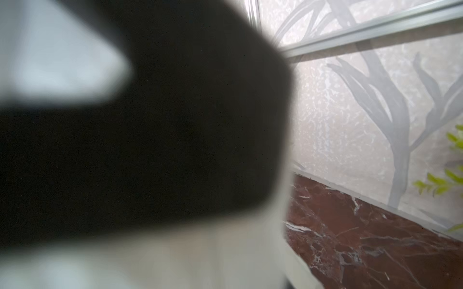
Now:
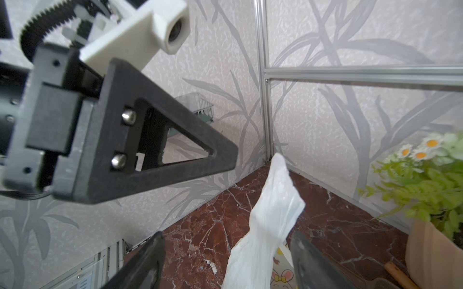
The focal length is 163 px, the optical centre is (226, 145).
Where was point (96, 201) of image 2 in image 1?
moved
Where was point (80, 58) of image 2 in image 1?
moved
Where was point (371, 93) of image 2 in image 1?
[405, 53]
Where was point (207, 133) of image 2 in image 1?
moved
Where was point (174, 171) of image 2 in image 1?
moved
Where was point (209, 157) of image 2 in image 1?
moved
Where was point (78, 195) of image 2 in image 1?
moved
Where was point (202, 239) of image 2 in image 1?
hidden
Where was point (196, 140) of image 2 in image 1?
moved
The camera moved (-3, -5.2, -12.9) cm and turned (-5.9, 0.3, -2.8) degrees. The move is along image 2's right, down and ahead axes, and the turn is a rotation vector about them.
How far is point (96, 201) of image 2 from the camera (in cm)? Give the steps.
Match in image 1: it moved, so can't triangulate
Depth by eye ≈ 7.1 cm
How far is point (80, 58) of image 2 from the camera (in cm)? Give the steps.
Match in image 1: it moved, so can't triangulate
Depth by eye ≈ 7.8 cm
